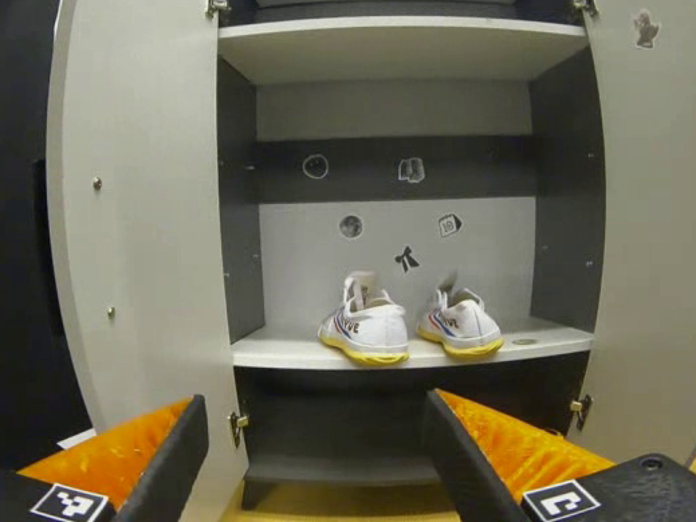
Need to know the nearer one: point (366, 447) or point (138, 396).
Point (138, 396)
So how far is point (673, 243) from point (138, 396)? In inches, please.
19.0 inches
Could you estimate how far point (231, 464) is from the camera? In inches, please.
17.8 inches
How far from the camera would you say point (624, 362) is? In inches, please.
15.4 inches
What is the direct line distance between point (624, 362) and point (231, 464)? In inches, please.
18.4 inches
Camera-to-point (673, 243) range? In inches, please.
12.7 inches
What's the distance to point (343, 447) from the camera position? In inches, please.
22.1 inches
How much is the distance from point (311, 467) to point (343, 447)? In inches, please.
2.6 inches
